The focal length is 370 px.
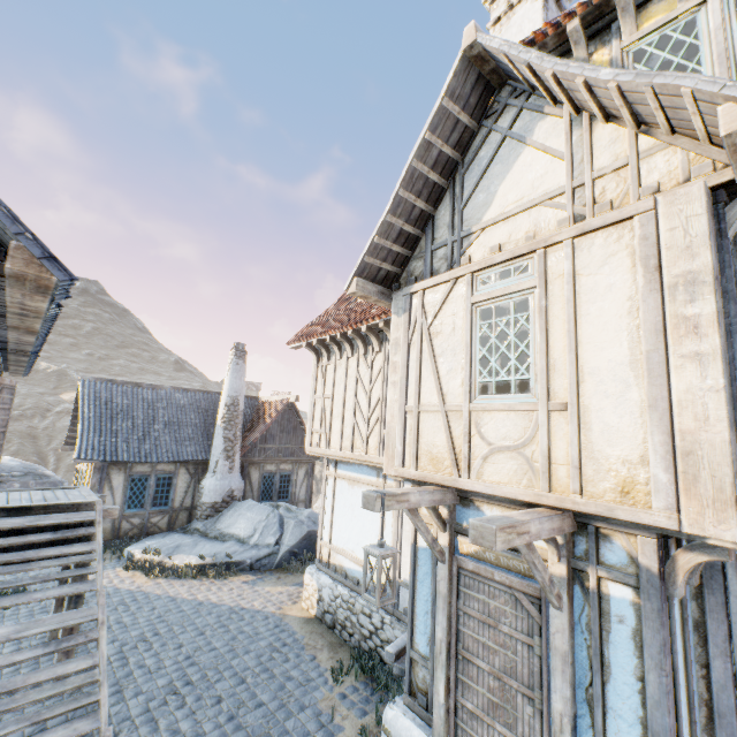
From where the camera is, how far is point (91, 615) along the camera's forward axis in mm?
5328

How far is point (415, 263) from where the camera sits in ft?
20.8

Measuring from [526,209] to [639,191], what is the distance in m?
1.27

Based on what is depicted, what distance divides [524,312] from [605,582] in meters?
2.87

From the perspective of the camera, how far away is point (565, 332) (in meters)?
3.94

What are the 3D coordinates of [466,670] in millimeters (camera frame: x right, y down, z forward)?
(1177, 3615, 4406)

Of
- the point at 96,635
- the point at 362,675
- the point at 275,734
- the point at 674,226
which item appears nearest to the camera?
the point at 674,226

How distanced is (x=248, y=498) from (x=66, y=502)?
10.4m

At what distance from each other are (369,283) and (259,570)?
10362mm

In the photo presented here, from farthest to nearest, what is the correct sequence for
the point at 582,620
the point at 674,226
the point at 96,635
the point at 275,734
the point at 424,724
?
the point at 275,734 → the point at 96,635 → the point at 424,724 → the point at 582,620 → the point at 674,226

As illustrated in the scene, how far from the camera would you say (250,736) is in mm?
5570

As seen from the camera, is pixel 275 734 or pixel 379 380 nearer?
pixel 275 734

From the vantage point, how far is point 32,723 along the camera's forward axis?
13.8 feet

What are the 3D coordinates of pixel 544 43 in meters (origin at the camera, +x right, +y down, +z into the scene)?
(2.34, -4.34, 4.92)

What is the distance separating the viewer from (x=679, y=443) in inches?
122

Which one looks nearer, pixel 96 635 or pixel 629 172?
pixel 629 172

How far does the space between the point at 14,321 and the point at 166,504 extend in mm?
11713

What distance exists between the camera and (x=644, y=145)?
3854 mm

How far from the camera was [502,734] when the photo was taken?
3.98 m

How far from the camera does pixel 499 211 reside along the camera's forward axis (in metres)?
5.15

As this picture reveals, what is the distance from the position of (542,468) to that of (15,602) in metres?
7.12

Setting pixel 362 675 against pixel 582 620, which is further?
pixel 362 675

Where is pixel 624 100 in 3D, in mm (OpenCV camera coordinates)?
(2499, -2611, 3594)
